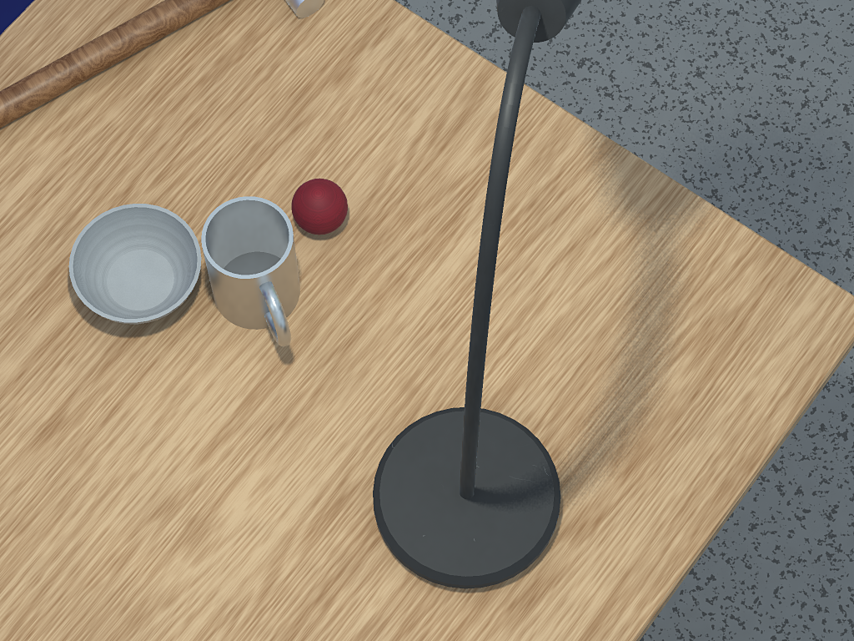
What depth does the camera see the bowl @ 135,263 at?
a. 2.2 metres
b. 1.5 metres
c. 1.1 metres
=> b. 1.5 metres
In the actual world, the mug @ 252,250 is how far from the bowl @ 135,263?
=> 0.1 metres
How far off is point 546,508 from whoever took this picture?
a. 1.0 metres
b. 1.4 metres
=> b. 1.4 metres
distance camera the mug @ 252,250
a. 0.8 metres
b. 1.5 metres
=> b. 1.5 metres
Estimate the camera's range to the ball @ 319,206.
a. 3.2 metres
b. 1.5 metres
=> b. 1.5 metres
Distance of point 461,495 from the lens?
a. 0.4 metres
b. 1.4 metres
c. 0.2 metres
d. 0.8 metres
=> b. 1.4 metres
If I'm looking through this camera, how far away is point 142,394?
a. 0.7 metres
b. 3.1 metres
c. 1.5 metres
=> c. 1.5 metres
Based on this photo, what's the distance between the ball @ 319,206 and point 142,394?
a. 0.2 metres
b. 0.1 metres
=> a. 0.2 metres
